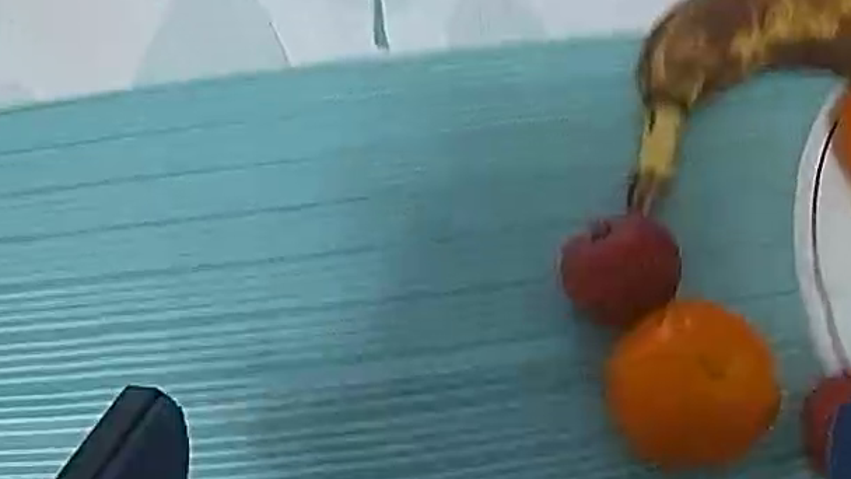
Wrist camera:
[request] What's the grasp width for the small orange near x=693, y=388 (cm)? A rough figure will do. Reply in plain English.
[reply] roughly 4 centimetres
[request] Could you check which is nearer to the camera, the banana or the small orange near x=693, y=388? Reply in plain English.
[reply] The small orange is closer to the camera.
